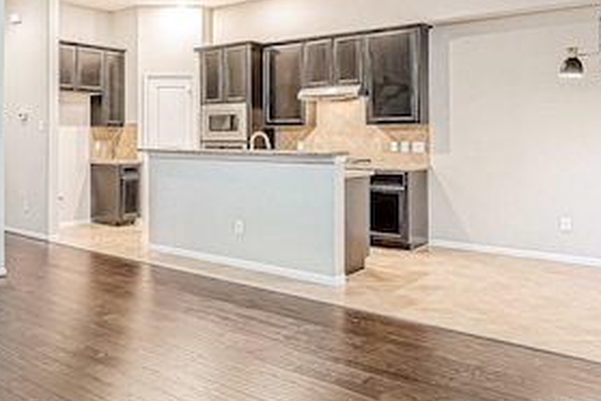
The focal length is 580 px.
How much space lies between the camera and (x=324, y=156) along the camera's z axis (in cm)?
494

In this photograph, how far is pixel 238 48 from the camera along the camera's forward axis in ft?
25.0

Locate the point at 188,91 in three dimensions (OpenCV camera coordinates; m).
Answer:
(-1.62, -1.56, 8.08)

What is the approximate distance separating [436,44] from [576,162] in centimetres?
185

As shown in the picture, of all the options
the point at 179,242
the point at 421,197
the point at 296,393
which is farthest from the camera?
the point at 421,197

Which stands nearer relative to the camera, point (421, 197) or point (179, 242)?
point (179, 242)

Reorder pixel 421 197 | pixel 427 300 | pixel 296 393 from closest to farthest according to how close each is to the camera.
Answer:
pixel 296 393
pixel 427 300
pixel 421 197

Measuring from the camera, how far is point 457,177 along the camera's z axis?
22.9 feet

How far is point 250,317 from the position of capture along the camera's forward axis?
4.10 m

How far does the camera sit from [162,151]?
5.89 meters

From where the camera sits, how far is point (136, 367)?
3112mm

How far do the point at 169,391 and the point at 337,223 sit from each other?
8.03 feet

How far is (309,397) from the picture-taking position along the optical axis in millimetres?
2931

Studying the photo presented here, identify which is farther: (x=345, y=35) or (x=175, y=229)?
(x=345, y=35)

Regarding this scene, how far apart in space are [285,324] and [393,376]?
932 millimetres

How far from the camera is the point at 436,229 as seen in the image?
23.6ft

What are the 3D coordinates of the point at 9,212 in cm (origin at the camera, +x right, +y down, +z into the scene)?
(-386, 18, 721)

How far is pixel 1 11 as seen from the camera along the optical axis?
4572mm

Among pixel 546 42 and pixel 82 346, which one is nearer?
pixel 82 346

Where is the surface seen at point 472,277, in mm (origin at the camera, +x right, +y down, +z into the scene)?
(1426, 628, 5683)

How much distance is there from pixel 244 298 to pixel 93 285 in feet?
4.15

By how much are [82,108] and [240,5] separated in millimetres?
2676

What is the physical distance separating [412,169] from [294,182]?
82.1 inches
